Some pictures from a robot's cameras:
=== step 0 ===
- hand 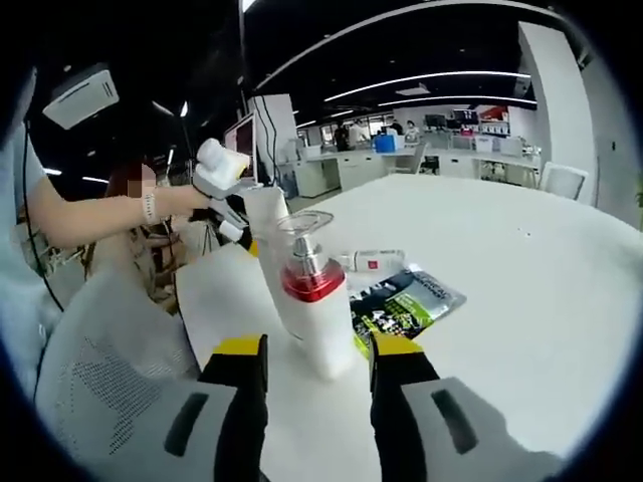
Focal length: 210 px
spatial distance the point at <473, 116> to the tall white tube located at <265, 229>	512.1 cm
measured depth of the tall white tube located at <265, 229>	16.1 cm
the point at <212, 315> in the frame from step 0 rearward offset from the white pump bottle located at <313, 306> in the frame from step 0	16.9 cm
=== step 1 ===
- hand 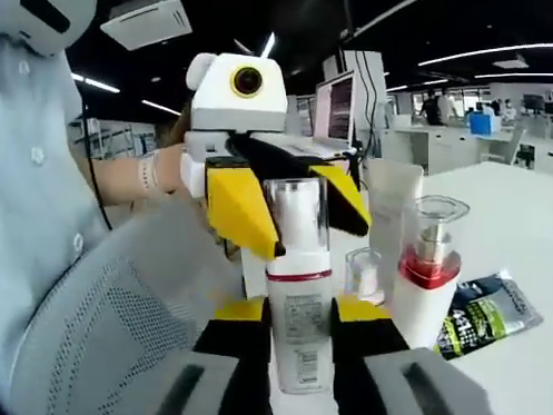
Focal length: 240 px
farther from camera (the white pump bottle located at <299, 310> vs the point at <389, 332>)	The white pump bottle located at <299, 310>
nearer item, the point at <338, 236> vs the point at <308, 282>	The point at <308, 282>
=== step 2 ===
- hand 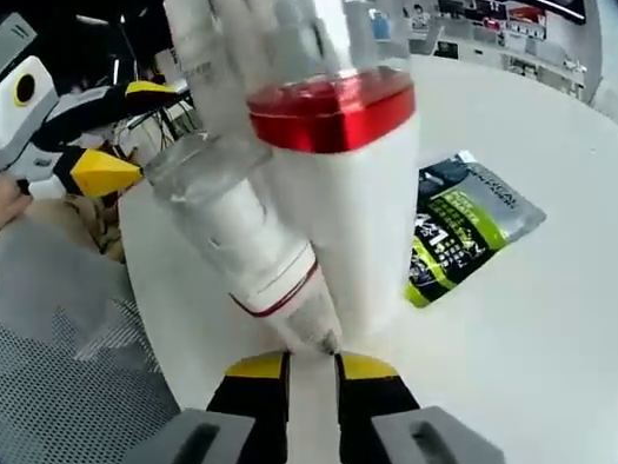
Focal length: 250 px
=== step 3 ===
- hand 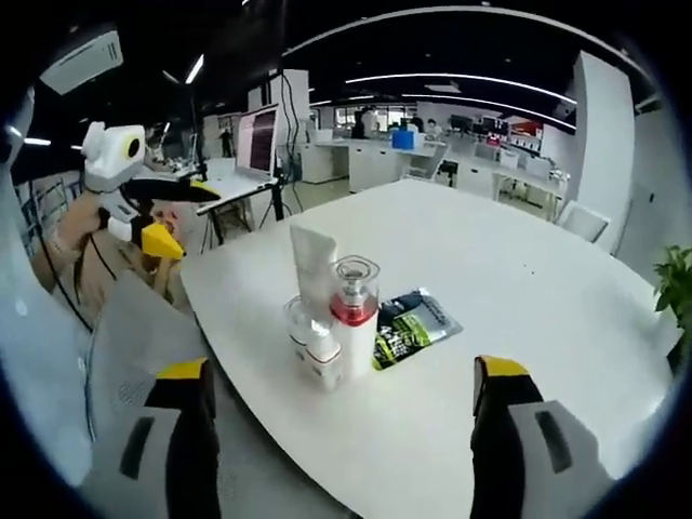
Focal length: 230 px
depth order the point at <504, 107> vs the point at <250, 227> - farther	The point at <504, 107>
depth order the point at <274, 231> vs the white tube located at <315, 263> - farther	The point at <274, 231>
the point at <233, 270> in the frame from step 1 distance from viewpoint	37.3 cm
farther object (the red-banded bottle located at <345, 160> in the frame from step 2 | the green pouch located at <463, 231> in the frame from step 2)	The green pouch
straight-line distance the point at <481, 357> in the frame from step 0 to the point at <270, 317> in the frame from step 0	27.8 cm
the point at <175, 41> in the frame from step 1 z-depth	251.1 cm
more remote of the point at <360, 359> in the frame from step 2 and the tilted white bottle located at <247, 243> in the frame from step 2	The point at <360, 359> in the frame from step 2
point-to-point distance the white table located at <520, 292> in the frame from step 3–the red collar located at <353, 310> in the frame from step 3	40.4 cm
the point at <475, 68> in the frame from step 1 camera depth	302.7 cm
